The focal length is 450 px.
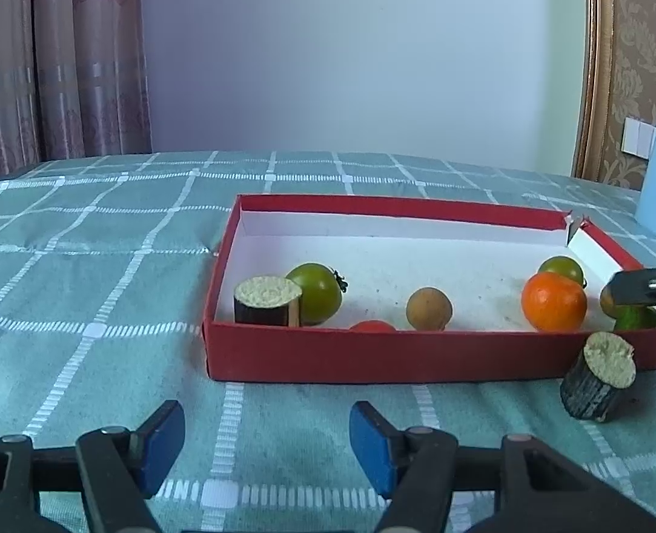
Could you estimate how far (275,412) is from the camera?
19.2cm

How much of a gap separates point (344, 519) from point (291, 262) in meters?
0.20

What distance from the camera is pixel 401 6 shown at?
1.02m

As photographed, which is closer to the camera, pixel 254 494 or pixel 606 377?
pixel 254 494

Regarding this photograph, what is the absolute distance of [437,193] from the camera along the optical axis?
51.9cm

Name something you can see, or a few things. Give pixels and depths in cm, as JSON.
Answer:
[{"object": "box", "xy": [402, 358], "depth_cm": 20.3}]

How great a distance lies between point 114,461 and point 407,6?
121.0 cm

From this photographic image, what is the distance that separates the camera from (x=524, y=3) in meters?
0.94

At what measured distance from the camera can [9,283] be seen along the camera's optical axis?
270 mm

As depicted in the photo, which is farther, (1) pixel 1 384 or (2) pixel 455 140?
(2) pixel 455 140

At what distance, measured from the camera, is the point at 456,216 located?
380 millimetres

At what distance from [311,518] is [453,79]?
1148mm

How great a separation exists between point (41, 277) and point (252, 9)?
107.5cm

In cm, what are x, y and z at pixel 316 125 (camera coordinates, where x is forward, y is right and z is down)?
(119.7, -2.5, -38.7)

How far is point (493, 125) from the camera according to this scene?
1.10 m

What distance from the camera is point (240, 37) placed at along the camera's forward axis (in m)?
1.12

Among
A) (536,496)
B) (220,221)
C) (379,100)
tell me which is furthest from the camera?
(379,100)

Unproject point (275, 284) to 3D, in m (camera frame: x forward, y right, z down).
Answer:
(0.223, -0.026, 0.009)
